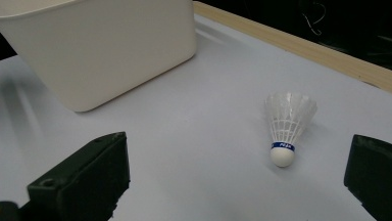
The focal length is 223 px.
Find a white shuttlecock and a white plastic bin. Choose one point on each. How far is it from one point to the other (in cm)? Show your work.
White shuttlecock: pixel (287, 127), depth ≈ 24.6 cm
White plastic bin: pixel (100, 41), depth ≈ 28.1 cm
Gap in the image plane ≈ 25.1 cm
Depth gap = 28.1 − 24.6 = 3.5 cm
Distance = √(gap in the image plane² + depth gap²) = √(25.1² + 3.5²) = 25.3 cm
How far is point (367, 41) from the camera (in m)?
1.415
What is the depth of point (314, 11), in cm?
138.0
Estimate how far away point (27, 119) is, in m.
0.335
